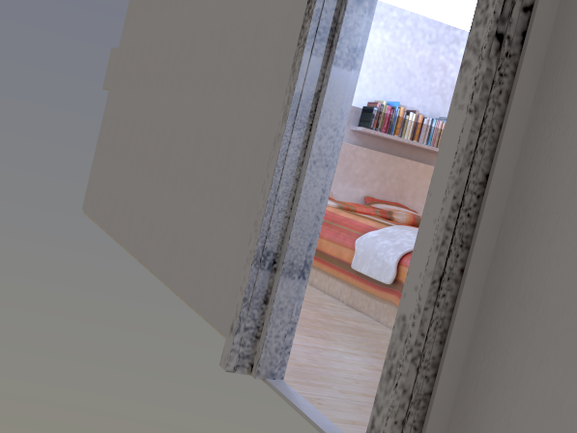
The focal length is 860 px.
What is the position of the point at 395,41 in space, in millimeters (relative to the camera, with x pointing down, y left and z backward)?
(-1481, -906, -7284)

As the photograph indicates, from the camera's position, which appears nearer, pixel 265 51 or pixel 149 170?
pixel 265 51

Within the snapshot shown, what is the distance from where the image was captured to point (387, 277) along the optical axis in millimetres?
4343

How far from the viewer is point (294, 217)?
8.75 feet

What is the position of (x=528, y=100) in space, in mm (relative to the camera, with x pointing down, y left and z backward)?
(-251, -516, -1855)

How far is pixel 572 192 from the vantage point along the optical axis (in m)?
1.69

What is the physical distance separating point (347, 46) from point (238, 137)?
1.01 metres

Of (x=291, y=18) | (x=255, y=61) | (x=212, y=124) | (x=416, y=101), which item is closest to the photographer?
(x=291, y=18)

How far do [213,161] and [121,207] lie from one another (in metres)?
1.66

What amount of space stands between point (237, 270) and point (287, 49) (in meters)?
0.86

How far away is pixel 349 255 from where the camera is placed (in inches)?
190

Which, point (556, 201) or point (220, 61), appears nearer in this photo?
point (556, 201)

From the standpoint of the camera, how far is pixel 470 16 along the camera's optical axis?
7.52 metres

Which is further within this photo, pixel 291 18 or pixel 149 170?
pixel 149 170

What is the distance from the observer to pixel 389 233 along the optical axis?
468 centimetres

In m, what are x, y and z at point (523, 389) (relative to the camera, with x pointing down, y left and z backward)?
(0.34, -0.47, -1.70)

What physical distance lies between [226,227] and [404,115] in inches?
158

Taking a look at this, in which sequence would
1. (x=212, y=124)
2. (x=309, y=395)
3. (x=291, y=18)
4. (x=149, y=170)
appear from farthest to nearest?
(x=149, y=170)
(x=212, y=124)
(x=291, y=18)
(x=309, y=395)

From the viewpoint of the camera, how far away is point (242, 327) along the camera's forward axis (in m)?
2.69

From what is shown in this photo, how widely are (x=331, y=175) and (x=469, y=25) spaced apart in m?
5.26

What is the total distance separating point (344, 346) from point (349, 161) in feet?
12.3

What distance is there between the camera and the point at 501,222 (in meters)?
1.87

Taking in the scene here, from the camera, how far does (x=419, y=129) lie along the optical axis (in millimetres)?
7267
